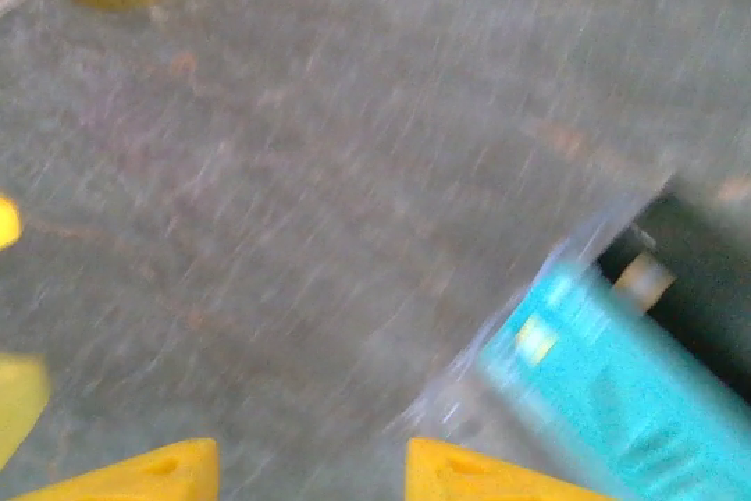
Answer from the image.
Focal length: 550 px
Operator: Along the direction of approach, how far does the teal credit card @ (634, 416) lie ahead of the tips?
Robot: 4.7 cm
Operator: Am I to the right of the teal credit card @ (634, 416), meaning I should slide left? (yes/no)
Robot: no
